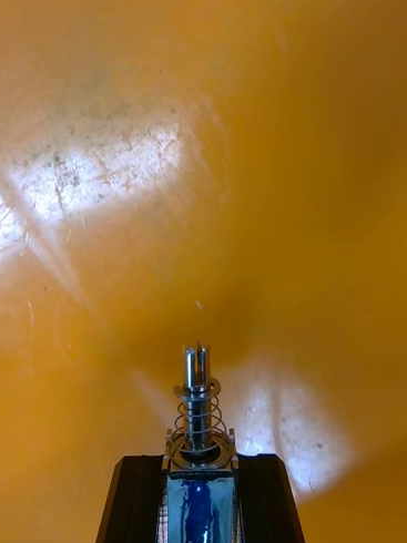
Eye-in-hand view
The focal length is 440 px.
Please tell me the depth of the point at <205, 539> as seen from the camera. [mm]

91

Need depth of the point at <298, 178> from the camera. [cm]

11

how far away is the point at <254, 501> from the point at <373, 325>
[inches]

2

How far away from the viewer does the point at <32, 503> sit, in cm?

14

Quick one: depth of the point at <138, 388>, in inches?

5

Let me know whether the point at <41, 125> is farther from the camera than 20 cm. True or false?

False

